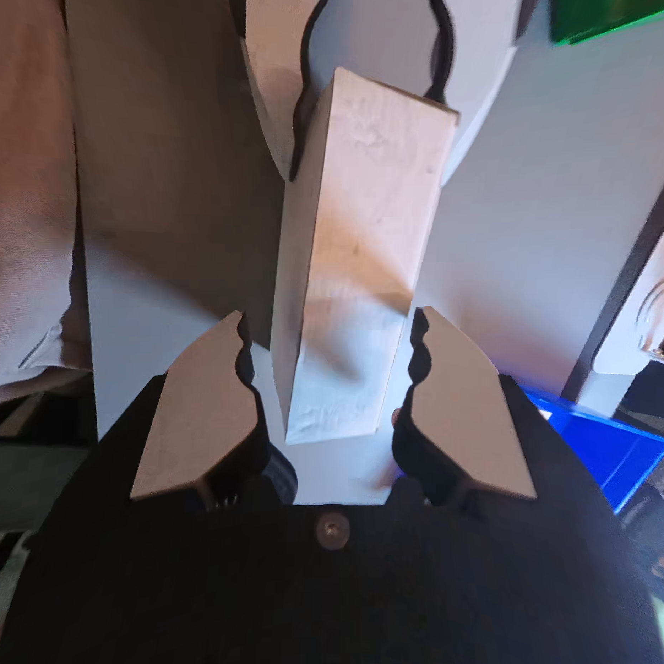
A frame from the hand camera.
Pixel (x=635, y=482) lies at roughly 390mm from the camera.
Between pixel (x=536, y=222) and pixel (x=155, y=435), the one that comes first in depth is pixel (x=155, y=435).
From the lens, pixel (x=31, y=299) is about 151mm away.
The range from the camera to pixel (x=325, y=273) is 116mm.
